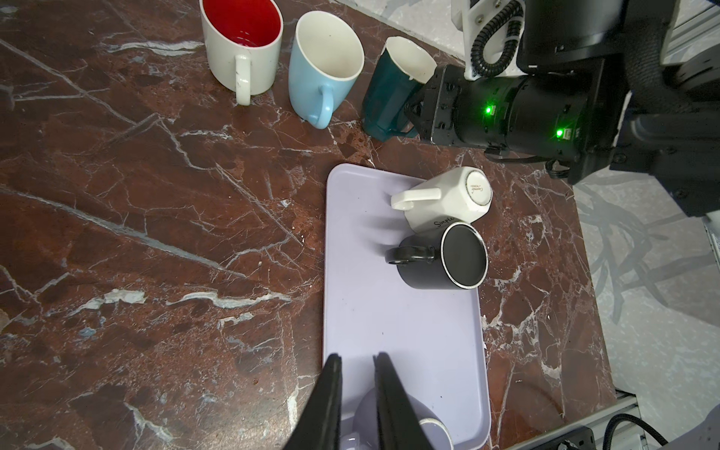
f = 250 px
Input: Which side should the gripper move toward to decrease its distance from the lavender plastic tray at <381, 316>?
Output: right
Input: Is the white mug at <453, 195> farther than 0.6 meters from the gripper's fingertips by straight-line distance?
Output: no
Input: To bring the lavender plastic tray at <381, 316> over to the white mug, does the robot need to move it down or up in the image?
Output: up
